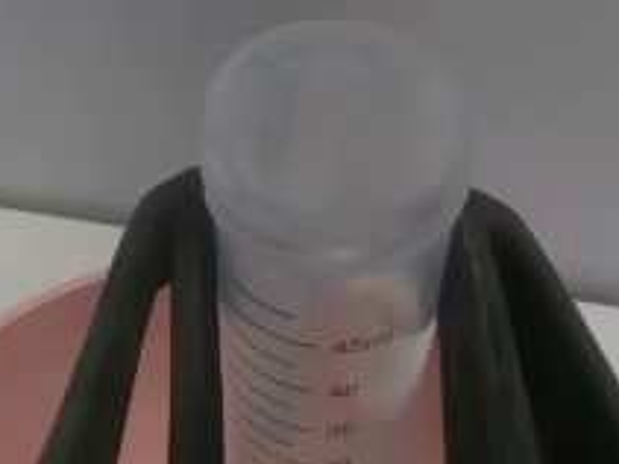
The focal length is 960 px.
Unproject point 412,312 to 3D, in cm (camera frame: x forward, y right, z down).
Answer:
(11.9, 1.2, 1.0)

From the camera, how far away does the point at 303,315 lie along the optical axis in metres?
0.12

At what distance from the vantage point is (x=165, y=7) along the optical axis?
0.866 feet

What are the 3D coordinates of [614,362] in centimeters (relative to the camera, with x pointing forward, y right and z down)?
(30.2, 9.4, 4.1)

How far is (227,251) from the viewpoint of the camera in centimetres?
11.5

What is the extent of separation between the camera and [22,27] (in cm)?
27.8

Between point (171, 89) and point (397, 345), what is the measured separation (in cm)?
18.2

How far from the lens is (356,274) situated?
11.0cm

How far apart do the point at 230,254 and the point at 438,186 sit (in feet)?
0.09

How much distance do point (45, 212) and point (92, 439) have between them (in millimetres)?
268

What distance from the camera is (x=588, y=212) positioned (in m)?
0.30

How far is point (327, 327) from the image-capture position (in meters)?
0.12

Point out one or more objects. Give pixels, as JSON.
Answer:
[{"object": "empty clear test tube", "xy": [321, 274]}]

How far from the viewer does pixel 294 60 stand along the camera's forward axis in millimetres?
120
